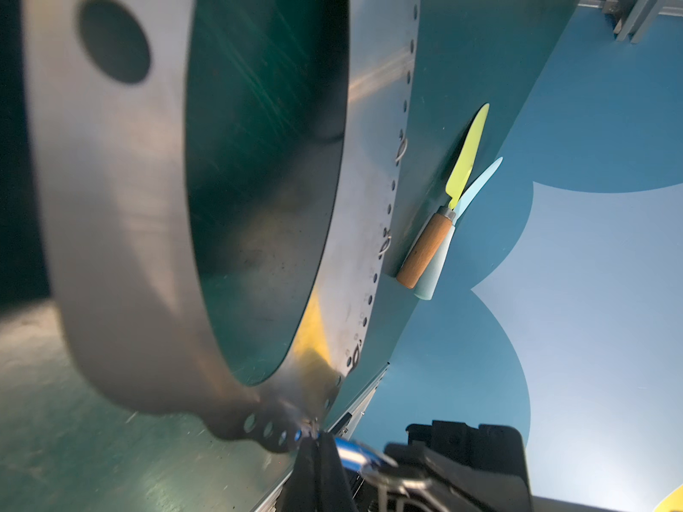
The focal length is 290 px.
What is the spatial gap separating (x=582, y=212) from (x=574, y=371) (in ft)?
0.876

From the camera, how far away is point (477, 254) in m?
0.606

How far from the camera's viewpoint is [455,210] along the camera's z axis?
0.405m

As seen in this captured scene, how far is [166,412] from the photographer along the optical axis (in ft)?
0.352

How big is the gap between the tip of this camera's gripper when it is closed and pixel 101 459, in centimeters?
7.7

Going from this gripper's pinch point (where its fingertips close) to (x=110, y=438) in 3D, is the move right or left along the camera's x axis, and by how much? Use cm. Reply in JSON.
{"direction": "left", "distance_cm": 7.2}

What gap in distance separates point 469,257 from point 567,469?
422 millimetres

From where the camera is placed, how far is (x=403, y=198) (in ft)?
0.775

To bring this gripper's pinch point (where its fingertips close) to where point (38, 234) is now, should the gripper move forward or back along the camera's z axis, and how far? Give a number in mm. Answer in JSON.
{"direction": "back", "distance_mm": 35}

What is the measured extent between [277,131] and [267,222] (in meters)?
0.031

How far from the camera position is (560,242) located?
21.68 inches

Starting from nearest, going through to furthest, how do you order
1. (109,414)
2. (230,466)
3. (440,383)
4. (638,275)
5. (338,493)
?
(338,493) → (109,414) → (230,466) → (638,275) → (440,383)

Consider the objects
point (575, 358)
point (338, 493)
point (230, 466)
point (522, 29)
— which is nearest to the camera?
point (338, 493)

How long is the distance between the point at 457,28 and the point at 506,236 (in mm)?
480

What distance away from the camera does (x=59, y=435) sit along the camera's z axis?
0.073 metres

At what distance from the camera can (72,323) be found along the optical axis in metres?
0.065

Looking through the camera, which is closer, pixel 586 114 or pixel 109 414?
pixel 109 414

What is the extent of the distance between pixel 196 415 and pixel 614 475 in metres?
0.758

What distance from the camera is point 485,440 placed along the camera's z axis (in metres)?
0.166

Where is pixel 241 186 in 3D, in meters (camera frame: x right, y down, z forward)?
(-0.033, -0.021, 0.094)

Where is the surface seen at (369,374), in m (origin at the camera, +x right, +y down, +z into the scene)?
(0.050, 0.210, 0.529)

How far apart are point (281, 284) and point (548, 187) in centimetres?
58.1

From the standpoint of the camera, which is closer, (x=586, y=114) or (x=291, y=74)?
(x=291, y=74)

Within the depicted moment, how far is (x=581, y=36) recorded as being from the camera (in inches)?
20.50

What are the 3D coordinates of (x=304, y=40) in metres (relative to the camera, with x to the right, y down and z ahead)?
(-0.012, -0.060, 0.092)

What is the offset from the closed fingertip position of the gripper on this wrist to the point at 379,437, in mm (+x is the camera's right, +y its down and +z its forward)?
(107, 391, 647)

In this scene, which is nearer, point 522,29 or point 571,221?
point 522,29
